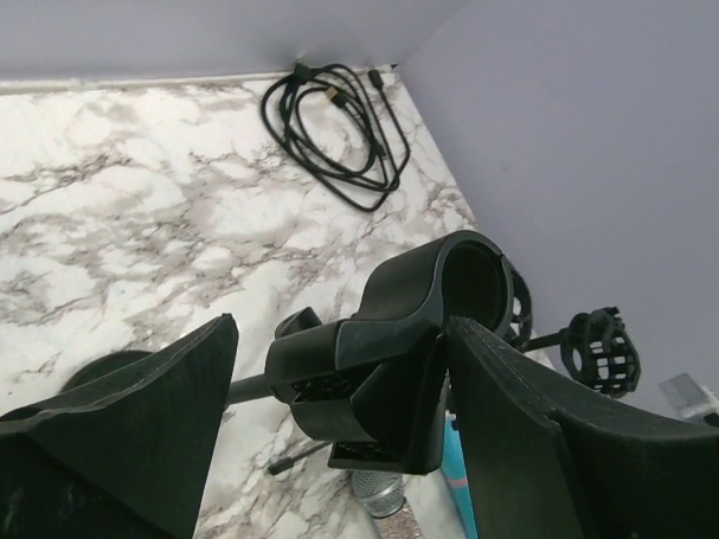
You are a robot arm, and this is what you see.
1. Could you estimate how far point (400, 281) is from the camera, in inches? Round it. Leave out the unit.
7
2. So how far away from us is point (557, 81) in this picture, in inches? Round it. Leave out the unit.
28
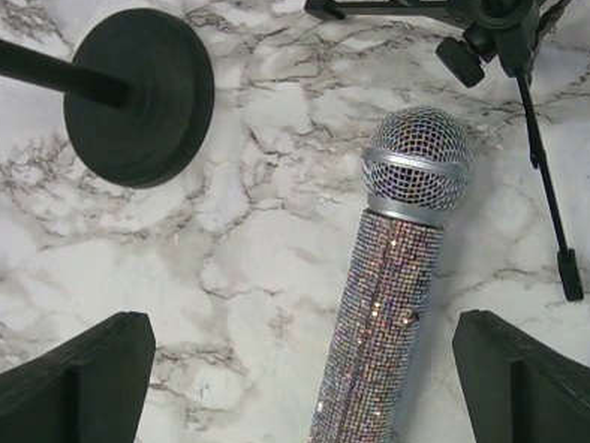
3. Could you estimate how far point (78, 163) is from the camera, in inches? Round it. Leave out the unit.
16
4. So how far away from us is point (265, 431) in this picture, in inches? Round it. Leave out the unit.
13
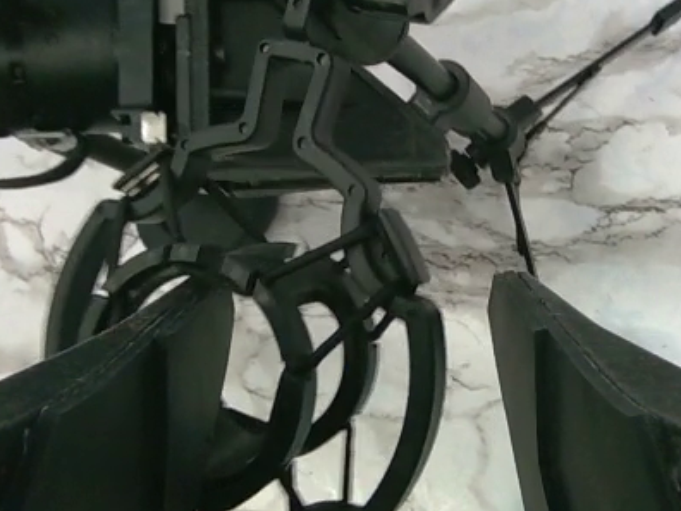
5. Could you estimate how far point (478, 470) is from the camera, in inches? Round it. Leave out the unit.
15
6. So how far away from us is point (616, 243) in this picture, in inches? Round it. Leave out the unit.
14
